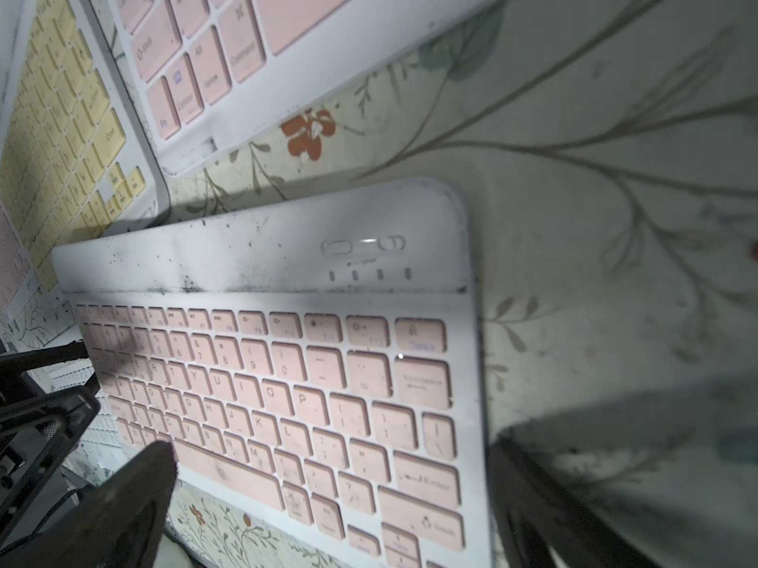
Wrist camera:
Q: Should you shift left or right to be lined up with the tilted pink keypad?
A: left
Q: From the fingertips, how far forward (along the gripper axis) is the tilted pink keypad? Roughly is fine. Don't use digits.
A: three centimetres
